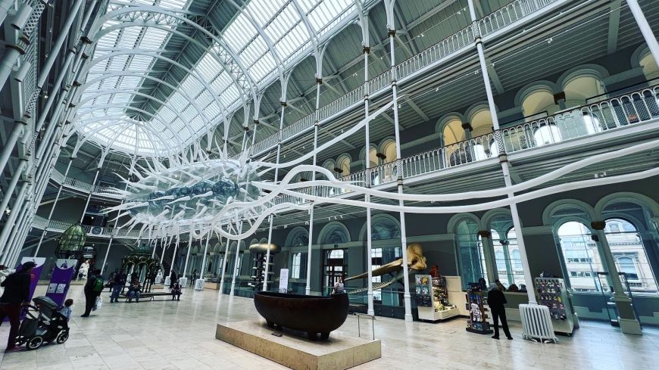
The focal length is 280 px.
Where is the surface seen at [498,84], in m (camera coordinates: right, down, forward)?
(6.14, -3.67, 10.07)

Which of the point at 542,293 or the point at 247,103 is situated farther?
the point at 247,103

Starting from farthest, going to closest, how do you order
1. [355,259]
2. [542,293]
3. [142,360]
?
[355,259] > [542,293] > [142,360]

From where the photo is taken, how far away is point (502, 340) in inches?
234

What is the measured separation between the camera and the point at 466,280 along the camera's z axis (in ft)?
33.5

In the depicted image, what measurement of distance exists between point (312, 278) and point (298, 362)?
37.4 feet

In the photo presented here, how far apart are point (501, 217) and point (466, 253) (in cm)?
178

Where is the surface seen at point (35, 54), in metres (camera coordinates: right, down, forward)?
(-3.39, -1.50, 3.19)

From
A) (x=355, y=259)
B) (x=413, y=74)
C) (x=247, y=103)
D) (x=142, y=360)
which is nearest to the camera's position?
(x=142, y=360)

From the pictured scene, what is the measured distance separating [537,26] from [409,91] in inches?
149

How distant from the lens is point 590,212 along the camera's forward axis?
27.5 feet

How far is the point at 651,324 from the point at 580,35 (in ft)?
28.9

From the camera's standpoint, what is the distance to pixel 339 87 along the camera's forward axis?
1496 cm

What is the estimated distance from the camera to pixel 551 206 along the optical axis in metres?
8.93

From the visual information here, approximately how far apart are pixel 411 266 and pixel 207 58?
1734cm

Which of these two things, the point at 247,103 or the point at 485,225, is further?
the point at 247,103

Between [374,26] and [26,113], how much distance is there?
12.7 metres

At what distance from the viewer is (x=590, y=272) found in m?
9.23

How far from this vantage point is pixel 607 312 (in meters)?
8.41

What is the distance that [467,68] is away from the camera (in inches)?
345

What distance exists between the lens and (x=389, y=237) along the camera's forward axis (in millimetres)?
12688

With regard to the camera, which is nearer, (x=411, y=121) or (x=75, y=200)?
(x=411, y=121)

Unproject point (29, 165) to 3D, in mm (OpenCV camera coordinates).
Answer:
(-5336, -350, 4914)
